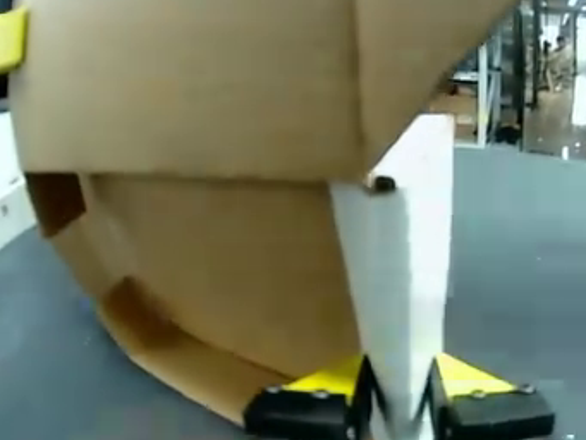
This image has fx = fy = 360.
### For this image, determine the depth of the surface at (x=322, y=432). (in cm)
6.6

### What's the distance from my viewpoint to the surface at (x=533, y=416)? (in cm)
5.5

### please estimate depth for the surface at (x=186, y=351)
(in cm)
19.9

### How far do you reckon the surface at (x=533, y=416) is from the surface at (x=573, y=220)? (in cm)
28.8

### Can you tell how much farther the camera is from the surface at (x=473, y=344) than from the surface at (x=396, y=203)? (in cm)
11.2

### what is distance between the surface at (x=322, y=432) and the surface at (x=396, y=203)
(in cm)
5.0

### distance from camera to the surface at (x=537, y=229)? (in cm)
25.9

